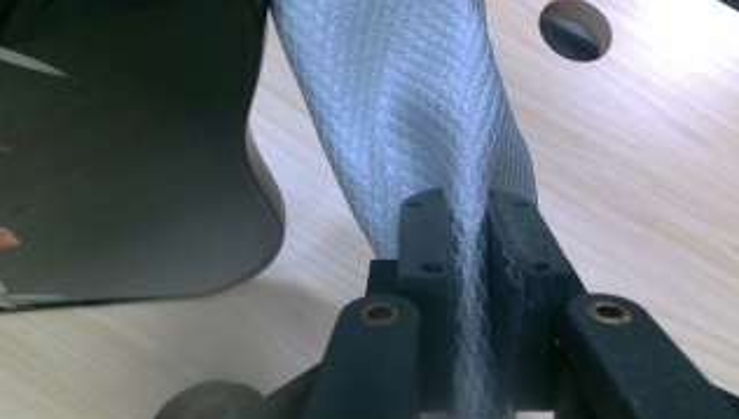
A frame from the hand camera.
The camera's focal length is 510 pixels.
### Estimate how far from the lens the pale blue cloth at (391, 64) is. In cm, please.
10.7 cm

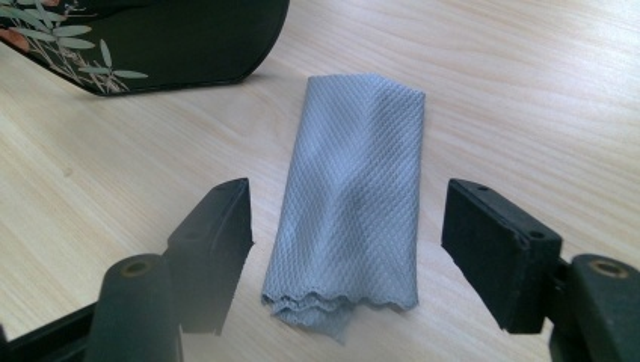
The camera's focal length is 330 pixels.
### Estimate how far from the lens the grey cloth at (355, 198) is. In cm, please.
16.0 cm

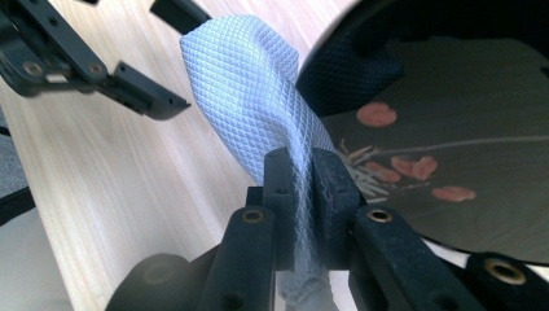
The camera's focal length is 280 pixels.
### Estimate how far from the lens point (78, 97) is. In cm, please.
24.5 cm

